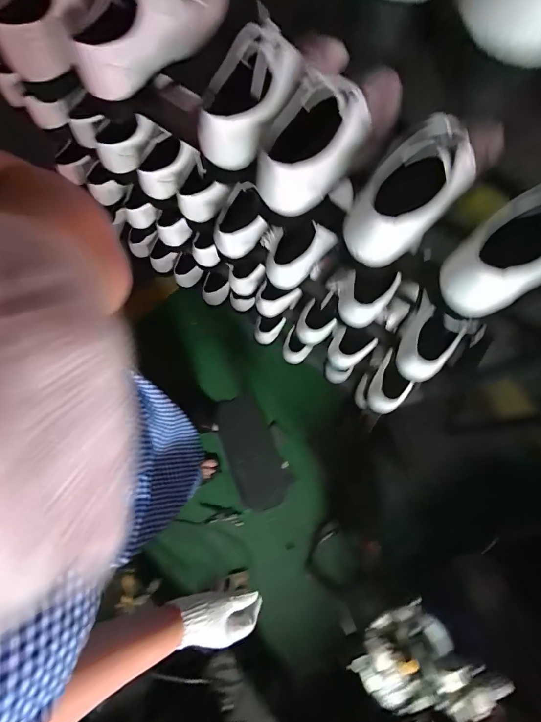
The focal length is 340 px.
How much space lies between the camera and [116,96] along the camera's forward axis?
1.657 ft

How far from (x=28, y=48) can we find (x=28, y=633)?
713 millimetres

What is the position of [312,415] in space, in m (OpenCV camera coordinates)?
(0.158, 0.202, 1.283)

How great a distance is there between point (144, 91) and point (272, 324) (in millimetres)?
674

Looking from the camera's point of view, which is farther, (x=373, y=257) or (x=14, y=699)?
(x=373, y=257)

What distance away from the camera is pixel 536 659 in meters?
0.94

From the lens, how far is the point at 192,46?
521mm

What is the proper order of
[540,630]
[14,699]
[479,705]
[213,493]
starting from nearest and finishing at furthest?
1. [14,699]
2. [479,705]
3. [540,630]
4. [213,493]

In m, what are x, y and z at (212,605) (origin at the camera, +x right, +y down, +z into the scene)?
(-0.086, 0.358, 0.503)

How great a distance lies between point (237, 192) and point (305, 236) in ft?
0.56

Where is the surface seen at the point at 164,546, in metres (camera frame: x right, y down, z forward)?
(-0.386, 0.673, 1.244)

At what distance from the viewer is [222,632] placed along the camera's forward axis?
19.49 inches

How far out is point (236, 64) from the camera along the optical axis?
1.404ft

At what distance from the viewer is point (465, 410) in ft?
4.07

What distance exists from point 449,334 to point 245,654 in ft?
4.50

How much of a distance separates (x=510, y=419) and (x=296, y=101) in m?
1.15

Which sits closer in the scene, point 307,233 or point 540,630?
point 307,233

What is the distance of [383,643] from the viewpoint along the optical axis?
0.69 metres

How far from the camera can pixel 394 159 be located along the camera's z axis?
1.261 ft

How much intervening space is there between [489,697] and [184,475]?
62.1cm

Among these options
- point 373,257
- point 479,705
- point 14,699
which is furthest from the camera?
point 479,705

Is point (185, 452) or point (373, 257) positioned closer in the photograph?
point (373, 257)

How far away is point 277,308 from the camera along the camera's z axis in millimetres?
878
